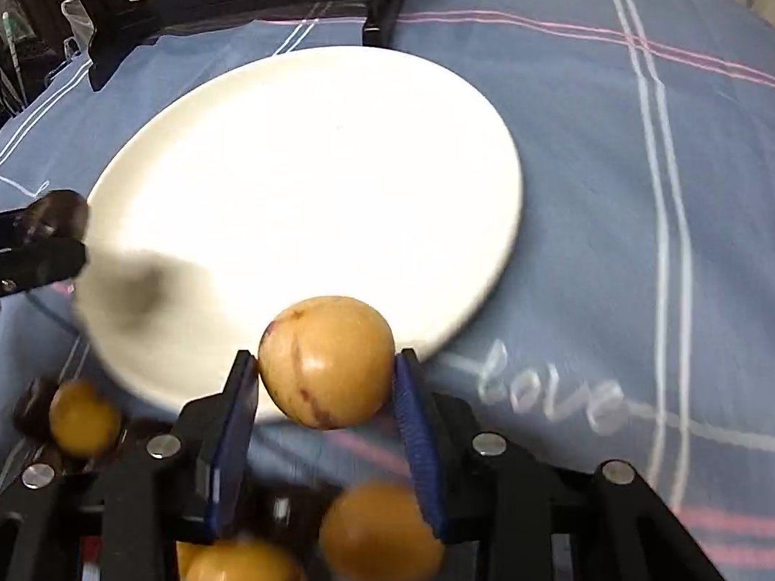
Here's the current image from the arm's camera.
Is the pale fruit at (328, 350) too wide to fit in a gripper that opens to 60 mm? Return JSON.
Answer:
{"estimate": false}
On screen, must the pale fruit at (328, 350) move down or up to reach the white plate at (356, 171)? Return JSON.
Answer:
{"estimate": "up"}
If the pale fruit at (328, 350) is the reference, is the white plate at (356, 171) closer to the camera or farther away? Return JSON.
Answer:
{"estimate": "farther"}
